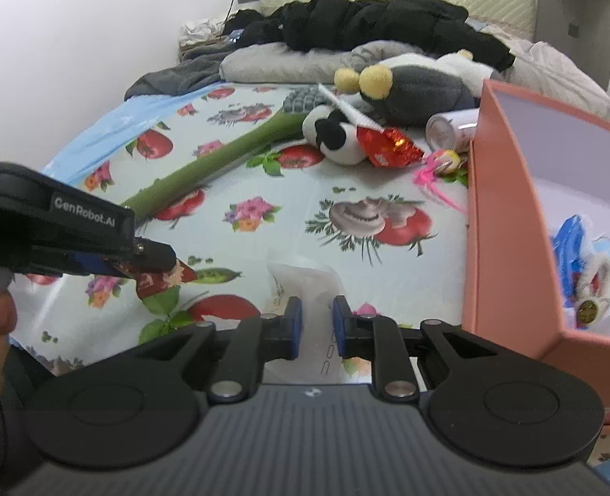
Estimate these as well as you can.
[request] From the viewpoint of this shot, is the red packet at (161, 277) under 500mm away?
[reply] yes
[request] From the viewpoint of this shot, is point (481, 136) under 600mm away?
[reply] yes
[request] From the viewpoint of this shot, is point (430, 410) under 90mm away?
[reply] yes
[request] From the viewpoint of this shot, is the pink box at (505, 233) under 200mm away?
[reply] yes
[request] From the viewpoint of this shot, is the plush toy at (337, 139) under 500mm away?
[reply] yes
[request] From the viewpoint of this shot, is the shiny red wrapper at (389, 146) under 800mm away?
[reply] yes
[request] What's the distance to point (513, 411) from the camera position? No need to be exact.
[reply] 42mm
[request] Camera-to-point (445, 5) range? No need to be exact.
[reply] 622mm
